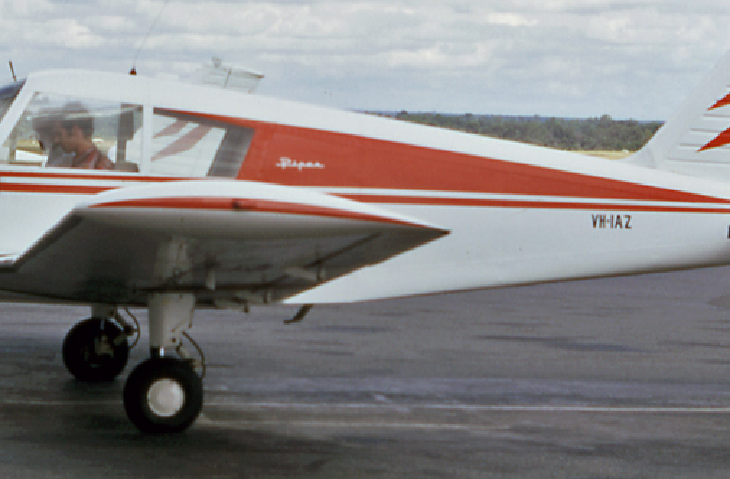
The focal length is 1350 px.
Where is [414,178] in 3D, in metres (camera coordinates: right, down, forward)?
(0.33, -0.41, 8.93)

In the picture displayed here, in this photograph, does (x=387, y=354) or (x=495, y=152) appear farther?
(x=387, y=354)

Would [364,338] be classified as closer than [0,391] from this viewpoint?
No

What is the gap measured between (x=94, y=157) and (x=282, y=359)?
365cm

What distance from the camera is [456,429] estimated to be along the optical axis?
886 centimetres

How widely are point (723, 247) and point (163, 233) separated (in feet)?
14.5

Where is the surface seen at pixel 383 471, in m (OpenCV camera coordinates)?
(0.10, 1.29, 7.54)

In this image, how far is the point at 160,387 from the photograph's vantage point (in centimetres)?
813

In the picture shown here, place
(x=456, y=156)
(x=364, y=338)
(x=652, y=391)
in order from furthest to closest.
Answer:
(x=364, y=338)
(x=652, y=391)
(x=456, y=156)

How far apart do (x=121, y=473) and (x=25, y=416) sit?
1.77m

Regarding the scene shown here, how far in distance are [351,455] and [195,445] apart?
93cm

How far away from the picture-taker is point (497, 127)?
2992 inches

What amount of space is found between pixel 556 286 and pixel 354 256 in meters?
13.6

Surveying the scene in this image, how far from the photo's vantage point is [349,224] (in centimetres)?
680

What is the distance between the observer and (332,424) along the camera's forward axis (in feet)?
29.1

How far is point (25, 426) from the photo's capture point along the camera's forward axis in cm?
837

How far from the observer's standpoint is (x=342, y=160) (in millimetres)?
8825

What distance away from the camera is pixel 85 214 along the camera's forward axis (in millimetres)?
6781

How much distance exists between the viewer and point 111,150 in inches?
337

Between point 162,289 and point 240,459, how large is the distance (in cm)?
120

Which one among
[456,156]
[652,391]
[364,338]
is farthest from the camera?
[364,338]

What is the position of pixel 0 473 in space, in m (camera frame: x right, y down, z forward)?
(-1.92, 1.24, 7.04)

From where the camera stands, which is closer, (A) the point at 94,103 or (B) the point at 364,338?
(A) the point at 94,103
